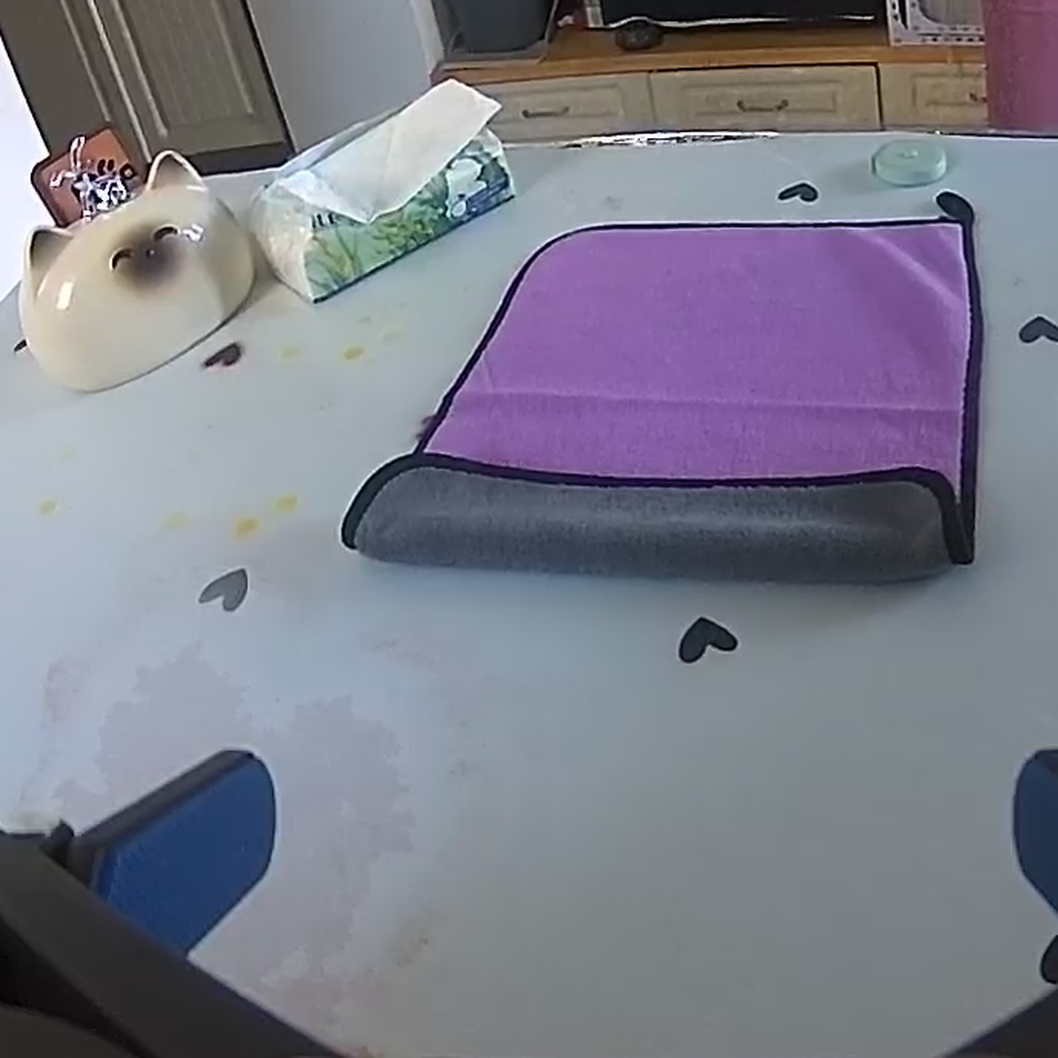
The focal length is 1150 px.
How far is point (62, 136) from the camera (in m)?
2.814
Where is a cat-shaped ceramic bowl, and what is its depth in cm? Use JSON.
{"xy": [129, 288], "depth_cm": 71.0}
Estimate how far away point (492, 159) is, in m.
0.808
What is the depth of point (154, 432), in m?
0.690
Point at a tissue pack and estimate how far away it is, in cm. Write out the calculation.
Location: (394, 183)
Edges: (263, 254), (488, 130)
Span in the image = sqrt((488 - 263)^2 + (254 - 130)^2) = 257 px
Actual span: about 18.1 cm
Depth = focal length * actual span / span in the image = 1150 * 18.1 / 257 = 81.0 cm
